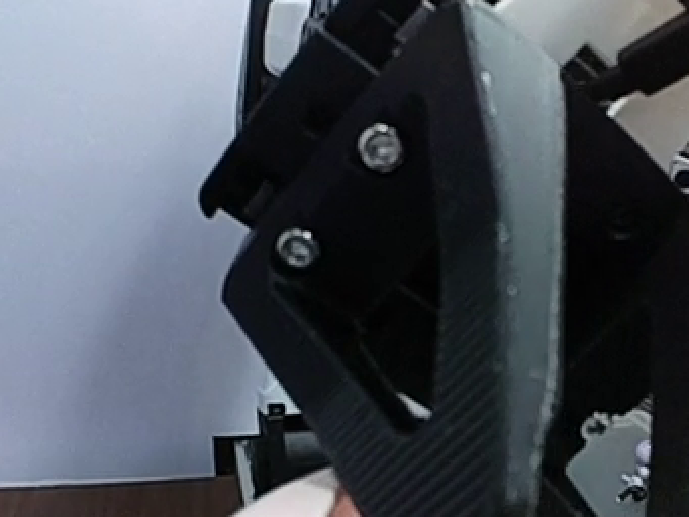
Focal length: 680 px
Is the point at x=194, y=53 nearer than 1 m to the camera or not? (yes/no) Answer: Yes
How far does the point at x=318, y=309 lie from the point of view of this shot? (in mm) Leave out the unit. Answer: 104
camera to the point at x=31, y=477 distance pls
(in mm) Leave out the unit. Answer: 689
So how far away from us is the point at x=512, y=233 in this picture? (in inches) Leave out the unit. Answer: 2.6
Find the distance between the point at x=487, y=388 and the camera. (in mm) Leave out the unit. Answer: 58
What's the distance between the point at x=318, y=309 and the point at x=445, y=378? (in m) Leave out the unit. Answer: 0.043
